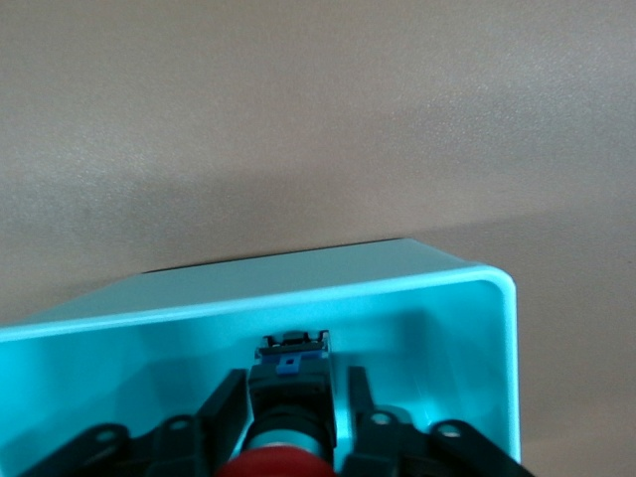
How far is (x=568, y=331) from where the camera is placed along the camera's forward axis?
0.563 ft

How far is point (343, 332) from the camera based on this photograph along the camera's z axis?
171 millimetres

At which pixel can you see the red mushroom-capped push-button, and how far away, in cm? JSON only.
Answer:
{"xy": [282, 458], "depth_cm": 9.6}

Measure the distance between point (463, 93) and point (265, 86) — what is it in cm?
7.8

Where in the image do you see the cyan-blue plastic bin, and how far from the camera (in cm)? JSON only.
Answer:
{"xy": [468, 328], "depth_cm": 12.0}

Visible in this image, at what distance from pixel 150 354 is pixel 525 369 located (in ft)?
0.562

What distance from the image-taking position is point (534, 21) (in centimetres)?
14.4

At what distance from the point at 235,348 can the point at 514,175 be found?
141 mm

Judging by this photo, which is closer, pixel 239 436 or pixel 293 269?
pixel 293 269

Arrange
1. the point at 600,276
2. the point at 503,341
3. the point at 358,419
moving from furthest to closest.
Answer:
the point at 600,276 → the point at 358,419 → the point at 503,341

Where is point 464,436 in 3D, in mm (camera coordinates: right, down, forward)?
(39, 53, 104)

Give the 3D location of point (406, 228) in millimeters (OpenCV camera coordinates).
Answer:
(36, -6, 162)

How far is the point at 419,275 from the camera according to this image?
9.4cm

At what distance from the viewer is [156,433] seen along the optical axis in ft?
0.356

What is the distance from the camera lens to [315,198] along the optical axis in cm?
15.9

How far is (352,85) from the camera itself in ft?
0.492

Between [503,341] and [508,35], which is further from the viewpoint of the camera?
[508,35]

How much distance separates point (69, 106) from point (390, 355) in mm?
170

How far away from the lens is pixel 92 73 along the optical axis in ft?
0.492
